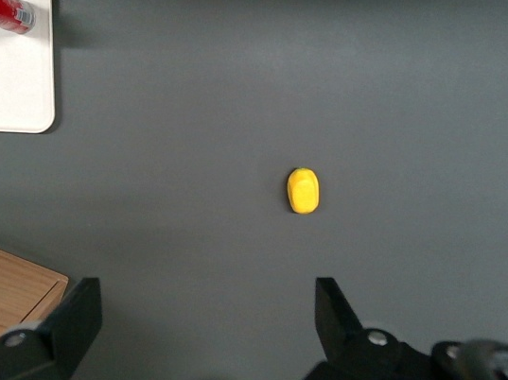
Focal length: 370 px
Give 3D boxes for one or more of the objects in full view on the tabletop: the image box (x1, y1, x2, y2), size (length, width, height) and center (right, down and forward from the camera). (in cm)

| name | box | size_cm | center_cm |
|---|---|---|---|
| yellow computer mouse | [288, 168, 319, 214] | [7.3, 4.9, 4.1] | [8.3, -0.2, 64.1] |

